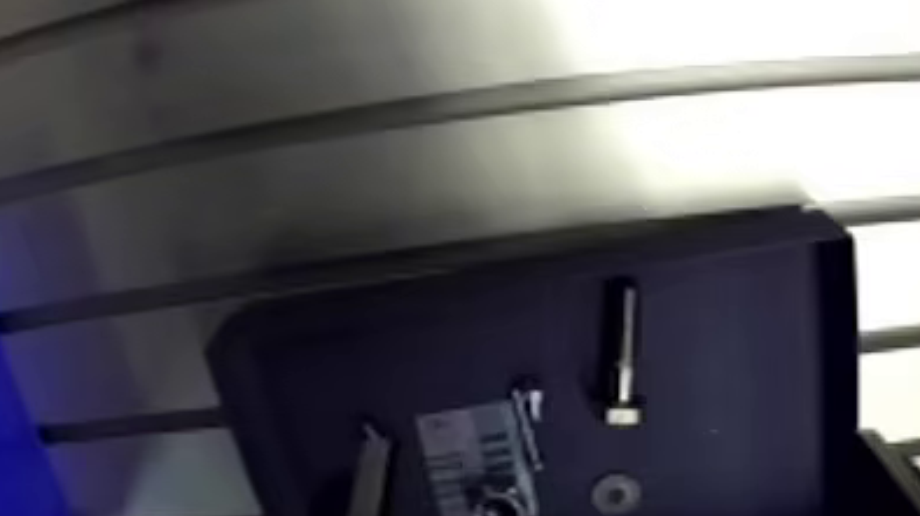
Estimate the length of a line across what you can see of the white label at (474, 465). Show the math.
Actual size ≈ 3.5 cm
Edges: (429, 475), (522, 455)
Apparent size = √((522 - 429)² + (475 - 455)²) = 95 px
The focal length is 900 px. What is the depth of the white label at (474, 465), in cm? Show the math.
Depth = focal length · actual size / apparent size = 900 · 3.5 / 95 = 33.2 cm
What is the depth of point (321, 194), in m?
0.290
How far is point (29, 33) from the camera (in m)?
0.271
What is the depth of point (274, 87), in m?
0.274
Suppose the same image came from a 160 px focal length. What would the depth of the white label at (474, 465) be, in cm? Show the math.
Depth = focal length · actual size / apparent size = 160 · 3.5 / 95 = 5.9 cm
